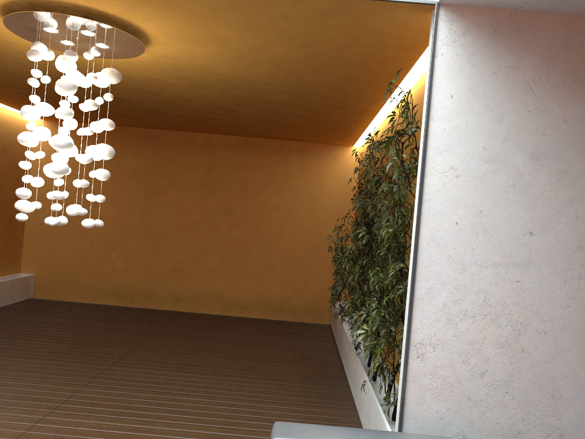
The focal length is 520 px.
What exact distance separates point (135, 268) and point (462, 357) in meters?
6.79

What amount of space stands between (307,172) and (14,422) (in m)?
5.85

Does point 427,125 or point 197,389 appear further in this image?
point 197,389

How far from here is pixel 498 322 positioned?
301 centimetres

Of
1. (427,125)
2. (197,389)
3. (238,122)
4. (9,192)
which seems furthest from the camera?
(9,192)

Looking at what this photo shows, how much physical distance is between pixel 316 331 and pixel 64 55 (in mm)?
5480

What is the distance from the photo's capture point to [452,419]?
3009 millimetres

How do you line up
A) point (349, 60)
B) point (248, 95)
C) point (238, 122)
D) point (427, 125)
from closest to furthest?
1. point (427, 125)
2. point (349, 60)
3. point (248, 95)
4. point (238, 122)

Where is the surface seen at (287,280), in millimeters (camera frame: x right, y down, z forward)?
(-79, 1024, 8729)

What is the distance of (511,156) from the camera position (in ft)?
9.87

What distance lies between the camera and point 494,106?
3009 mm

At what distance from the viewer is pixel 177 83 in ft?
17.9

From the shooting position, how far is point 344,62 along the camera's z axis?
427cm

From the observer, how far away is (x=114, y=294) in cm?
876

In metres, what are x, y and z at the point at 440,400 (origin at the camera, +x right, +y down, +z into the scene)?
(0.85, 1.05, 3.01)

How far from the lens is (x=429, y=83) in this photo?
3.00 metres

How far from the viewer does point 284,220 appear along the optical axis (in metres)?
8.73

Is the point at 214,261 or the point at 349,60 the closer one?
the point at 349,60

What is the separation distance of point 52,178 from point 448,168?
24.9ft

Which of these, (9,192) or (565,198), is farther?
(9,192)

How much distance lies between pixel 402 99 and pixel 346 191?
5.32 meters

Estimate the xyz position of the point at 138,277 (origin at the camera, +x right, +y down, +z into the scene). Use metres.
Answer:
(-2.58, 0.98, 8.75)

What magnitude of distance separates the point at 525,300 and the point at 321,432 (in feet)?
4.61
